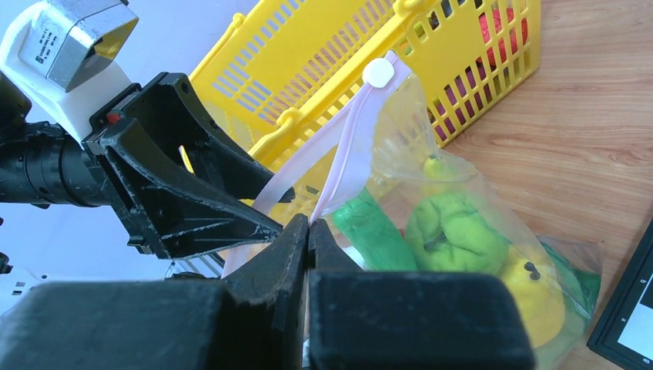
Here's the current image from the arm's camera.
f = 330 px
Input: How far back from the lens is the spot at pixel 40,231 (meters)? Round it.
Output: 0.64 meters
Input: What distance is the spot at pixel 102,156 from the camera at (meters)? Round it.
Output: 0.18 meters
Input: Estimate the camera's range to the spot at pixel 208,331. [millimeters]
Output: 33 millimeters
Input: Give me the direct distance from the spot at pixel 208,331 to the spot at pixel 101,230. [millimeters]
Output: 822 millimeters
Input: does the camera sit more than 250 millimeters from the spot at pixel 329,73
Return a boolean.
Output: true
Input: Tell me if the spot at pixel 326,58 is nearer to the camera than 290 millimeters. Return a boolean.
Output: false
